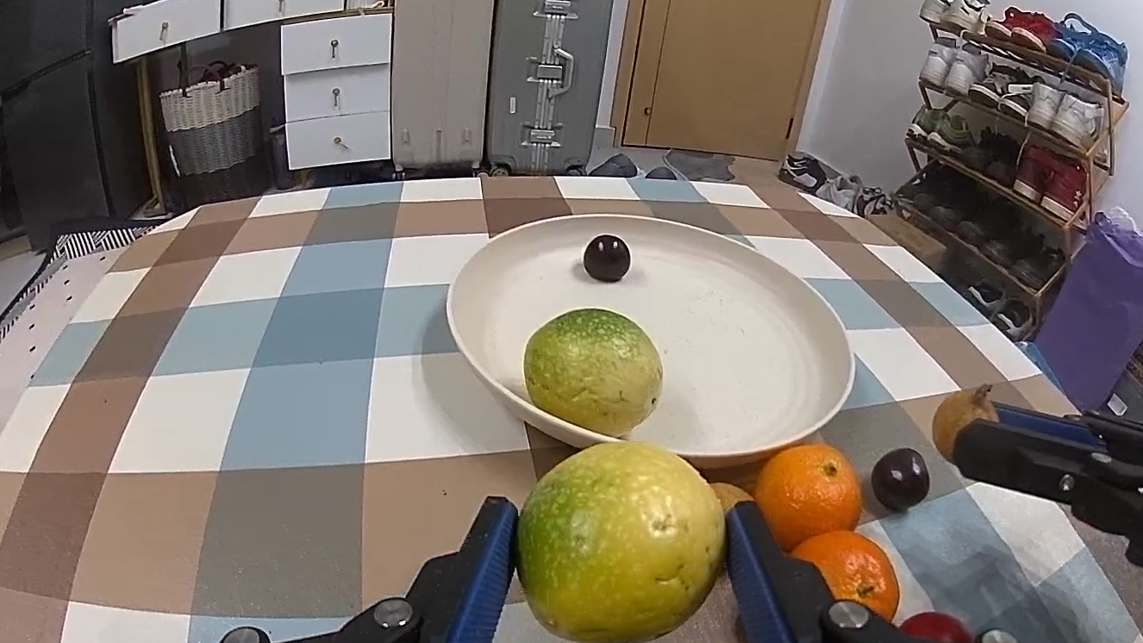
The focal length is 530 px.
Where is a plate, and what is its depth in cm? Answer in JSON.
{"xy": [757, 357], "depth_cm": 30.8}
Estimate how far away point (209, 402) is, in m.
0.22
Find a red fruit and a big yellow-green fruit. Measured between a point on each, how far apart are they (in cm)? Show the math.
Red fruit: at (929, 625), depth ≈ 15.5 cm
Big yellow-green fruit: at (623, 532), depth ≈ 10.7 cm
Difference across the image ≈ 12.8 cm
Depth difference = 15.5 - 10.7 = 4.8 cm
Total distance = √(difference across the image² + depth difference²) = √(12.8² + 4.8²) = 13.7 cm
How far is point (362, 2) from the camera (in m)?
1.22
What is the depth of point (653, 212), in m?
0.47
